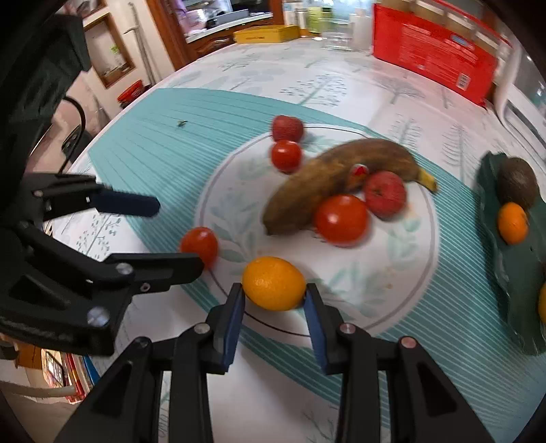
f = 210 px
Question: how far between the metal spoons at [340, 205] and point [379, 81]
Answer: I can't tell, because I don't see any metal spoons.

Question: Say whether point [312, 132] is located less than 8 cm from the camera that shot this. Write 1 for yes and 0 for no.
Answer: 0

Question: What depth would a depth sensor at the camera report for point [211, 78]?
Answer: Its depth is about 30.8 cm.

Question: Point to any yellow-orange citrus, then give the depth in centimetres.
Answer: [273, 283], 10.6 cm

